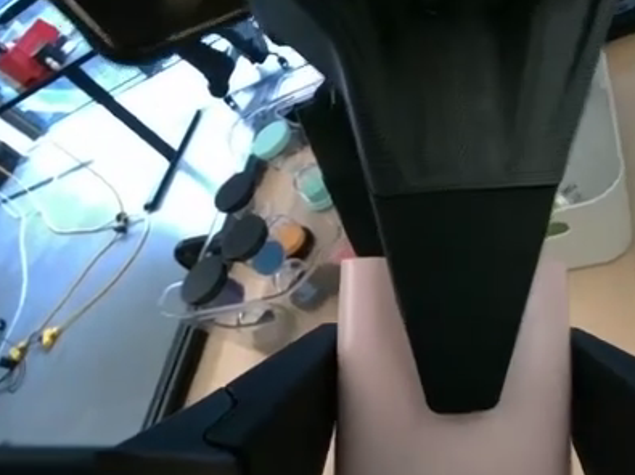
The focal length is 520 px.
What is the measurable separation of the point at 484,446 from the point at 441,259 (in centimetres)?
3.5

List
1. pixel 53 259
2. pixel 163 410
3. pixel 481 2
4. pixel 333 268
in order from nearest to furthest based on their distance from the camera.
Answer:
pixel 481 2 < pixel 333 268 < pixel 163 410 < pixel 53 259

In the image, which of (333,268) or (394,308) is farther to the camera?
(333,268)

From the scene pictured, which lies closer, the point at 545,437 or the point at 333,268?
the point at 545,437

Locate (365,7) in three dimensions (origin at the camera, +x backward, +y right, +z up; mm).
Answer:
(-66, 6, 29)

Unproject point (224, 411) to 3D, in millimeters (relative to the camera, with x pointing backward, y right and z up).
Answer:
(-69, -12, -23)

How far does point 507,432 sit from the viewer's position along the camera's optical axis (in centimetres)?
8.4

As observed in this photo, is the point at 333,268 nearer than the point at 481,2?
No

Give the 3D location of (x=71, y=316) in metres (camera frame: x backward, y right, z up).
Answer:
(-2.769, -1.199, -0.399)

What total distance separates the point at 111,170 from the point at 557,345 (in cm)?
381.3

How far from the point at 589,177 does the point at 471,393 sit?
375 millimetres

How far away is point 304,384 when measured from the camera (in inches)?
3.15

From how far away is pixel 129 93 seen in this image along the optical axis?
13.884ft

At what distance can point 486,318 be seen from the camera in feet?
0.254

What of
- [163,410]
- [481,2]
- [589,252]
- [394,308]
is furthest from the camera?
[163,410]

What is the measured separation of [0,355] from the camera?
116.46 inches

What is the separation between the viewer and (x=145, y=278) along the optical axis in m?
2.582

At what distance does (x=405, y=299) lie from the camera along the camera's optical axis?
0.252 feet

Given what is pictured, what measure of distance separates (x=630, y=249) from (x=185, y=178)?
9.192ft

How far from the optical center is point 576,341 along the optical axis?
9.0 cm

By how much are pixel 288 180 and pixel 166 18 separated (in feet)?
1.768

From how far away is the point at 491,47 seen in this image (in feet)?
0.214

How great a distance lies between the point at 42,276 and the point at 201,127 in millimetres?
1258
